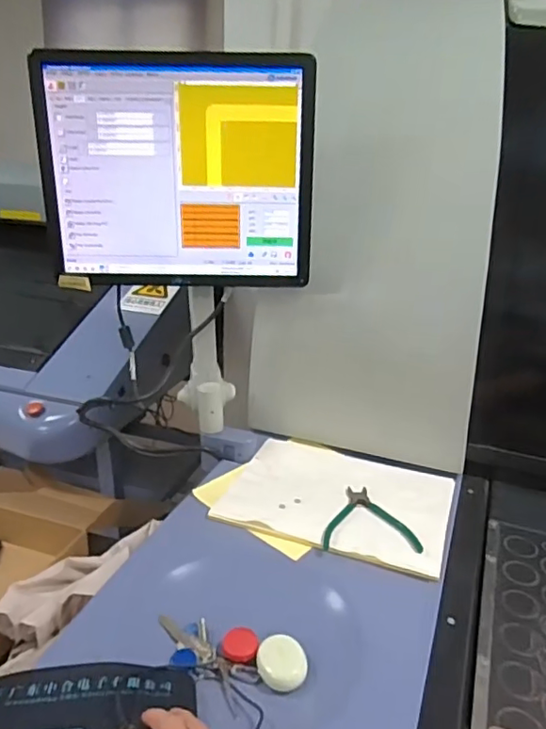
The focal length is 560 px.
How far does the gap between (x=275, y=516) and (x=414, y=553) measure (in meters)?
0.188

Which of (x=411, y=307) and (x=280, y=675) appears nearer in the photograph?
(x=280, y=675)

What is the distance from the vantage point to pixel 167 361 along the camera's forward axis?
66.87 inches

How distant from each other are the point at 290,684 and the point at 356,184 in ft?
2.253

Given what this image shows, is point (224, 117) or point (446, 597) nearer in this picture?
point (446, 597)

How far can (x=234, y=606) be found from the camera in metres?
0.654

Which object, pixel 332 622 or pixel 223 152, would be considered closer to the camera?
pixel 332 622

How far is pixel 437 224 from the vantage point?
0.848 m

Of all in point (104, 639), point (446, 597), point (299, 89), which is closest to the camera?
point (104, 639)

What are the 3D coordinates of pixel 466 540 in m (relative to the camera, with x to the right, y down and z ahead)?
(0.257, 0.233, 0.750)

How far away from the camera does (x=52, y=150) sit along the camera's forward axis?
2.509 ft

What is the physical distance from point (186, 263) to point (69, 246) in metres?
0.170

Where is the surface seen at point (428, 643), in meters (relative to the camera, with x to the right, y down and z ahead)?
(0.164, 0.294, 0.595)

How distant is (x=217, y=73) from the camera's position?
733 mm

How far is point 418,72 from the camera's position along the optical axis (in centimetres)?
89.7

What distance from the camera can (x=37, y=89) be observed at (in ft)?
2.422

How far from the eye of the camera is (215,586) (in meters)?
0.673

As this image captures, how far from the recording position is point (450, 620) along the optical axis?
2.049 ft

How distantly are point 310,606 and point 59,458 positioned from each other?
3.248 ft

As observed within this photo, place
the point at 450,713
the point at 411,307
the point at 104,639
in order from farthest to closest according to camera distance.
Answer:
the point at 411,307 > the point at 104,639 > the point at 450,713

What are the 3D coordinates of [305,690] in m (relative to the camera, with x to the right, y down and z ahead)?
(0.033, 0.326, 0.565)

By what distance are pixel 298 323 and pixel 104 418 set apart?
769mm

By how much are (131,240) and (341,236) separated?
323mm
